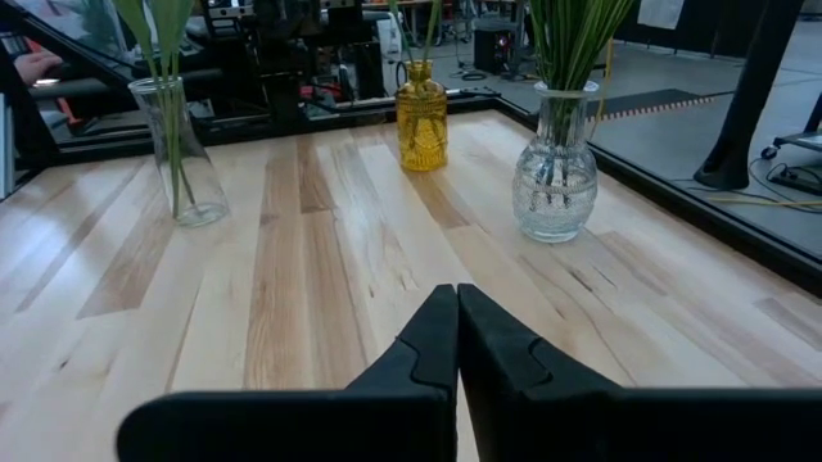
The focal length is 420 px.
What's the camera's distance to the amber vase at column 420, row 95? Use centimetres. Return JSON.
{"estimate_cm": 50.7}
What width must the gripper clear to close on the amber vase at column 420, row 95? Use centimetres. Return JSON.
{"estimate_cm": 6.2}
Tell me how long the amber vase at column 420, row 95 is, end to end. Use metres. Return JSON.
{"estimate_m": 0.132}
